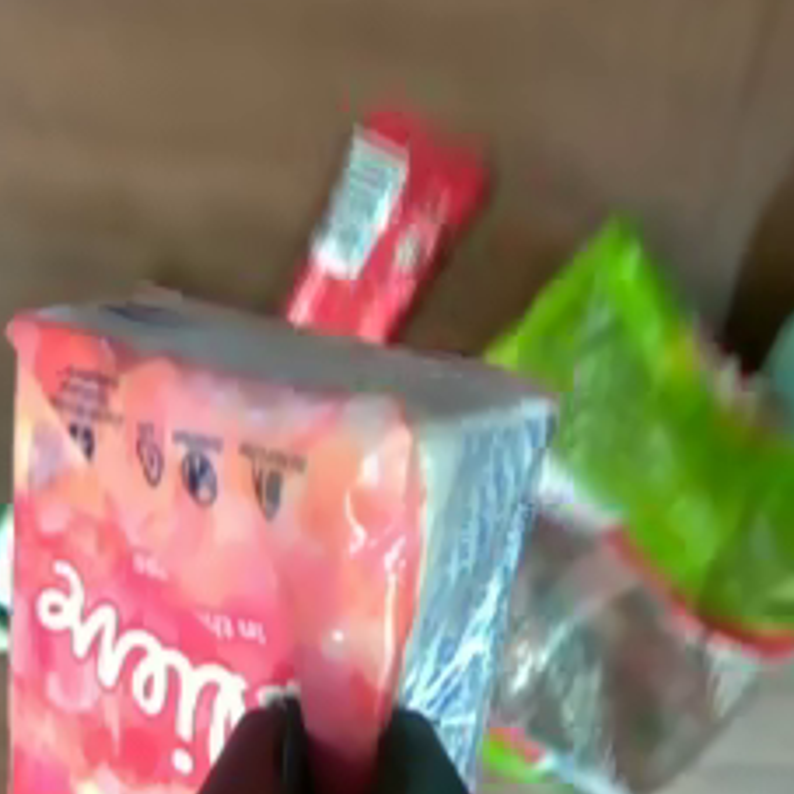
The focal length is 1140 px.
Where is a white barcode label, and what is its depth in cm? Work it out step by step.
Position in the image: (369, 190)
Endpoints: (336, 277), (383, 146)
Apparent size = √((383 - 336)² + (277 - 146)²) = 139 px
Real size ≈ 3.6 cm
Depth = focal length × real size / apparent size = 1140 × 3.6 / 139 = 29.5 cm
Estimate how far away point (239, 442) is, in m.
0.092
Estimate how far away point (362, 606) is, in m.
0.088
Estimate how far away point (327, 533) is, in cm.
8.9
